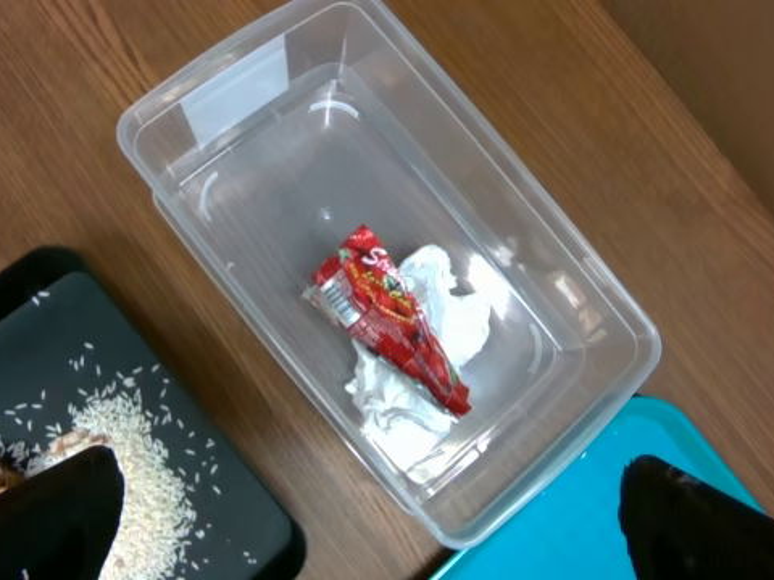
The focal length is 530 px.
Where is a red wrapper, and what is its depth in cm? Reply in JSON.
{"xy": [360, 292], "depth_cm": 33.7}
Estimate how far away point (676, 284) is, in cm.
45.0
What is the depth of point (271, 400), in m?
0.383
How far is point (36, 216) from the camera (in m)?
0.379
